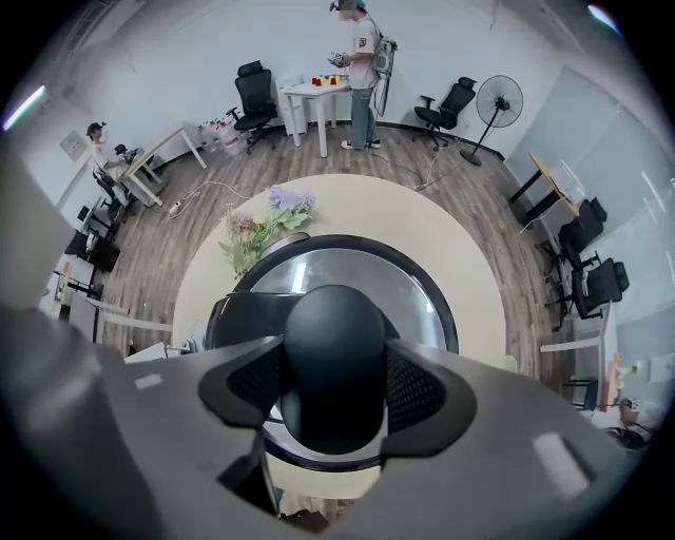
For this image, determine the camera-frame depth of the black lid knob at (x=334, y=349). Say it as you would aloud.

nine centimetres

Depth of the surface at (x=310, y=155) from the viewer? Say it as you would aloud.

one hundred eighty-one centimetres

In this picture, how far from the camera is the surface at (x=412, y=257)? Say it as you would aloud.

forty-one centimetres

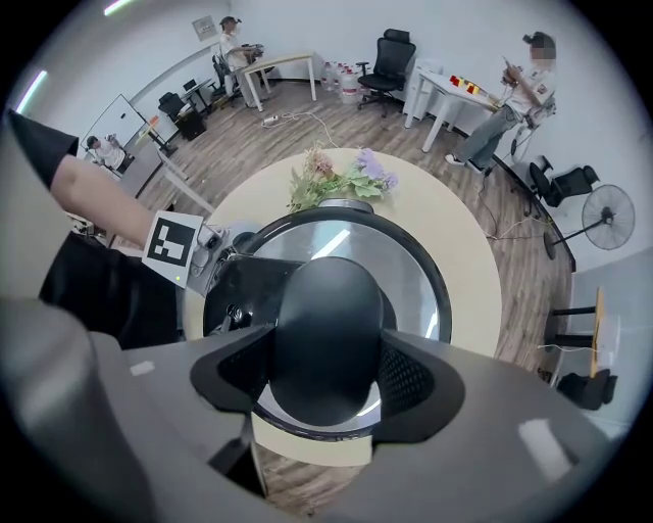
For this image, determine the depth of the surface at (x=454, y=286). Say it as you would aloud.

thirty-four centimetres

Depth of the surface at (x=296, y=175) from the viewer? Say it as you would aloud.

thirty-nine centimetres

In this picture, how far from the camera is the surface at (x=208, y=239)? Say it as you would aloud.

seventeen centimetres

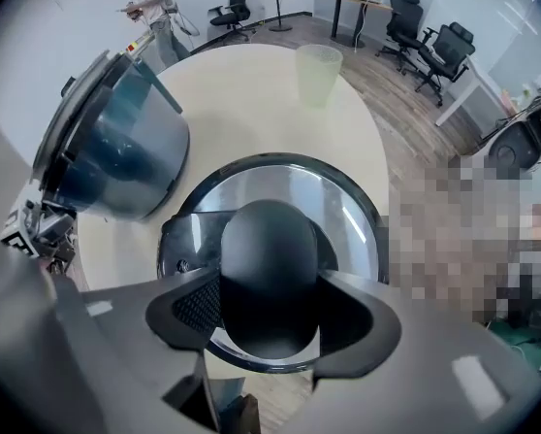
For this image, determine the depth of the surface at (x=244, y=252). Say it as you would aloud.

nine centimetres

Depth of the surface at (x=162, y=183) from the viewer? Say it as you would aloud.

twenty centimetres

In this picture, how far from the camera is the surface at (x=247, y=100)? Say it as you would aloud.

twenty-six centimetres

